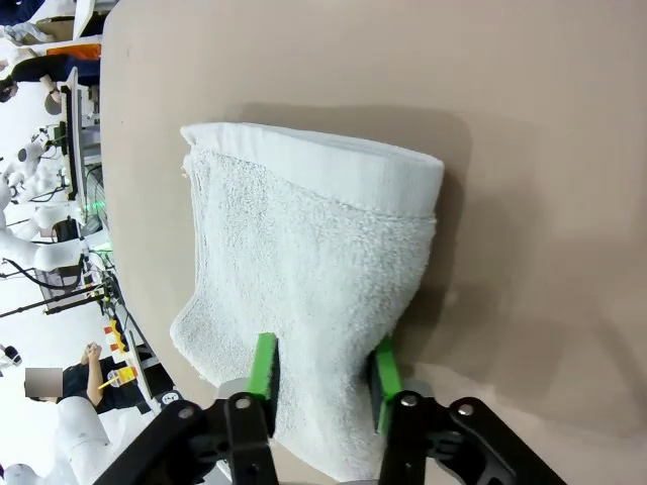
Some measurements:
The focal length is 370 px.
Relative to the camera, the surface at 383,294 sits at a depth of 127mm.
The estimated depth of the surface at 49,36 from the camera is 2312mm.
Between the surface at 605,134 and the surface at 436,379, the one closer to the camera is the surface at 605,134.
